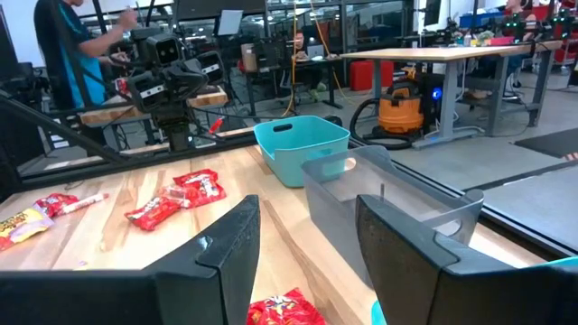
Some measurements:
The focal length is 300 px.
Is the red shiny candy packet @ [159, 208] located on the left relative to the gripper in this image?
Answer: Yes
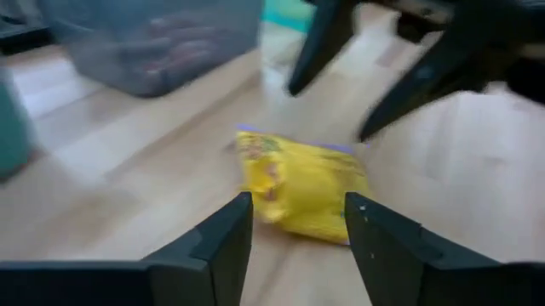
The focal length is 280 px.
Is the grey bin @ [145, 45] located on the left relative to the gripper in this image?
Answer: Yes
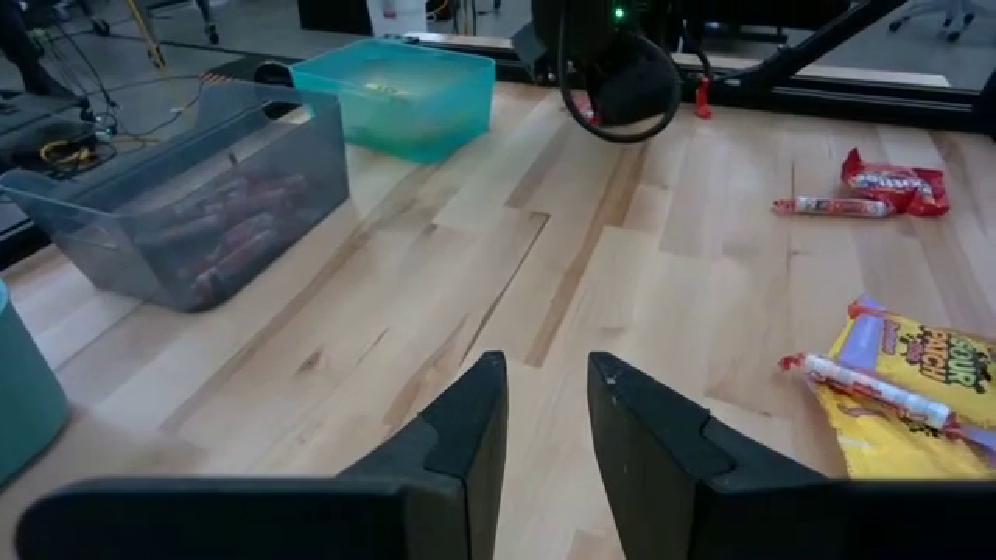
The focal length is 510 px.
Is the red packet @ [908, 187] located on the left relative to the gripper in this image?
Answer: No
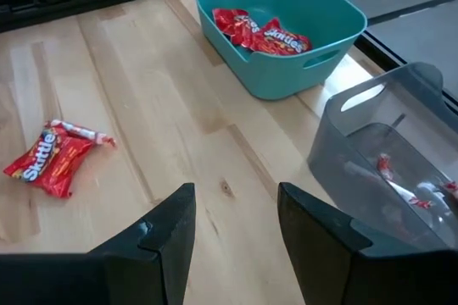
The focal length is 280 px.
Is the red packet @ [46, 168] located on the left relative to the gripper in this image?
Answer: Yes
